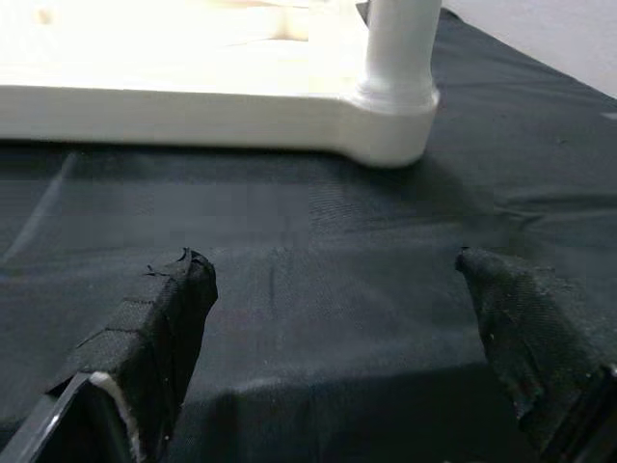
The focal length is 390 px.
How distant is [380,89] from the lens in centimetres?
22.1

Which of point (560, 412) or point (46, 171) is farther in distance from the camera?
point (46, 171)

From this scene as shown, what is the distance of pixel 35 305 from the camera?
0.541ft

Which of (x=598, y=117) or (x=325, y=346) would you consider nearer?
(x=325, y=346)

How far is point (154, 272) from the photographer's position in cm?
8.4

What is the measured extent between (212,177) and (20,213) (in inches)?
4.10

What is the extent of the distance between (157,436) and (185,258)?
3.9cm

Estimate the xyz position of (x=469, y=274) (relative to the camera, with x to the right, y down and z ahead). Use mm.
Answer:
(40, 11, 99)

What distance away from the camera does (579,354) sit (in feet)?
0.209

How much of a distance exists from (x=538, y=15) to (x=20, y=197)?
641 mm

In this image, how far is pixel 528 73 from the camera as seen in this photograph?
457 mm

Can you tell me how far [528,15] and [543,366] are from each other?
0.642 meters

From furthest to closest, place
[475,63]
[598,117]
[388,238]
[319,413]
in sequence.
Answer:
[475,63] → [598,117] → [388,238] → [319,413]

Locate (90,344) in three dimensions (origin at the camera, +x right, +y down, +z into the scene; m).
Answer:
(-0.036, 0.019, 0.064)

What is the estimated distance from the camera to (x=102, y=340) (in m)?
0.065

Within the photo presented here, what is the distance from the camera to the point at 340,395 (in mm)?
140

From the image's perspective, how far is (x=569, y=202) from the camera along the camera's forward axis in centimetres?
24.0

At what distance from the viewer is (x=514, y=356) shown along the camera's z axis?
80 millimetres

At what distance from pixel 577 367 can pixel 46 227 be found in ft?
0.755

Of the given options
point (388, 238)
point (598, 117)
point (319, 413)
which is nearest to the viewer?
point (319, 413)

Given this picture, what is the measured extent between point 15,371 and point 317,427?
11.1 cm

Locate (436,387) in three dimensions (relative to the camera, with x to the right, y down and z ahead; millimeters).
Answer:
(46, 58, 144)

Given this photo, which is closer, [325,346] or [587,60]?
[325,346]
